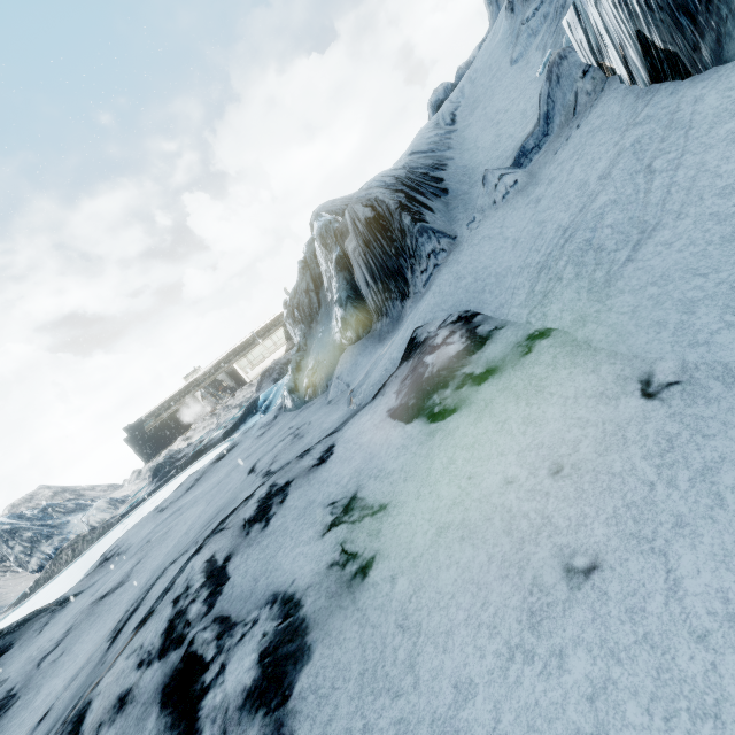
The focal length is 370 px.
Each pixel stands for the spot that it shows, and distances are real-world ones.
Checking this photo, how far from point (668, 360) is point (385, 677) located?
7.70ft

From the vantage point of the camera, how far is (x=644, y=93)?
3.99 meters

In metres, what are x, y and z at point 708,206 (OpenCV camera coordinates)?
(2.42, -1.15, 2.62)

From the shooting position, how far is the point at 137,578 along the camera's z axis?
7.16 metres

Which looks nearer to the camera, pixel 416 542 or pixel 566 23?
pixel 416 542

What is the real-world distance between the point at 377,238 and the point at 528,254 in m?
3.93

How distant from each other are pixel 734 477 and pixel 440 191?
300 inches

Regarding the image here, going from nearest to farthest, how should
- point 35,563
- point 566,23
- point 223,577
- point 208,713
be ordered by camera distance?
point 208,713
point 223,577
point 566,23
point 35,563

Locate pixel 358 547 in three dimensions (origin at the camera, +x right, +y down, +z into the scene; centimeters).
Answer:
(-6, 130, 266)

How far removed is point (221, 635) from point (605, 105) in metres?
6.89

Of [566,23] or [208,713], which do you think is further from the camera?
[566,23]

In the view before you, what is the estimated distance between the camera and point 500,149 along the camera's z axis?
7.26m

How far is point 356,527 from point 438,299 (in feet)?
13.4

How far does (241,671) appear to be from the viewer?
224cm

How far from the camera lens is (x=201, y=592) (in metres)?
3.27

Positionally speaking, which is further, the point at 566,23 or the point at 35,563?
the point at 35,563

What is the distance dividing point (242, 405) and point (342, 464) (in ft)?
99.0

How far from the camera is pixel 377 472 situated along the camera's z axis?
3426 mm

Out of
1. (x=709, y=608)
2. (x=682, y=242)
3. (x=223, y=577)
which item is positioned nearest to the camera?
(x=709, y=608)

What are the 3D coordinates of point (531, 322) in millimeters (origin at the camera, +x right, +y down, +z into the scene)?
(1644, -456, 3691)

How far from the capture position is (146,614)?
3.88 m

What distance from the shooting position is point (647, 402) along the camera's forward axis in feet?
6.84

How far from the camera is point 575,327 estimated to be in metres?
3.12
